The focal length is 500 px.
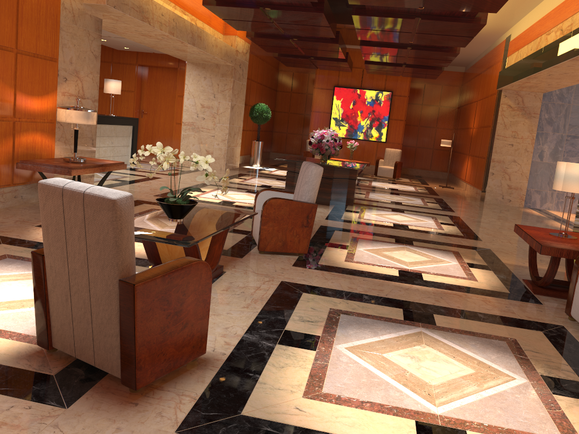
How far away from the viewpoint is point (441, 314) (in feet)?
12.9

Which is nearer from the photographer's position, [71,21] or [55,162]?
[55,162]

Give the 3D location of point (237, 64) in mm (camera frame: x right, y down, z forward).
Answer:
(-1371, -3508, 13281)

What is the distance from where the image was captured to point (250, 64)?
15.7m

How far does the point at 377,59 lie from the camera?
12963 mm

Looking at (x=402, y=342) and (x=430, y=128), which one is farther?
(x=430, y=128)

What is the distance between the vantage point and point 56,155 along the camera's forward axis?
690 cm

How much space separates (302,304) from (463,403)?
1.48m

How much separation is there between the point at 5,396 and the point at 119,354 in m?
0.51

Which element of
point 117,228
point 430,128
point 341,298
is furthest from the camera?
point 430,128

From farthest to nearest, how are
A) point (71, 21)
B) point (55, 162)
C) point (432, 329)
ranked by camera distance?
point (71, 21) → point (55, 162) → point (432, 329)

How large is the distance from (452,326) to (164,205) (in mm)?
2353

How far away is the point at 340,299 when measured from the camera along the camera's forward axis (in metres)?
4.04

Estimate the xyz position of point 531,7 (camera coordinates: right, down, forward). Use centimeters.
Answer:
(483, -378, 999)

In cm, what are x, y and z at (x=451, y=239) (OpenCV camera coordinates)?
(229, 60, 709)

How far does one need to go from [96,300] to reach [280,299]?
5.78ft

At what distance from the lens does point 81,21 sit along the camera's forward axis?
707 centimetres

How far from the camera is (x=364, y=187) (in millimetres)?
12868

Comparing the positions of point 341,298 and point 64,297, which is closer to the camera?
point 64,297

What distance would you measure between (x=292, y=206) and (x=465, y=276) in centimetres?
193

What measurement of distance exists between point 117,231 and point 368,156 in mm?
15544

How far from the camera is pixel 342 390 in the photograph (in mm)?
2620

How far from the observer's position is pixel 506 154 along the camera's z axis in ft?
39.5
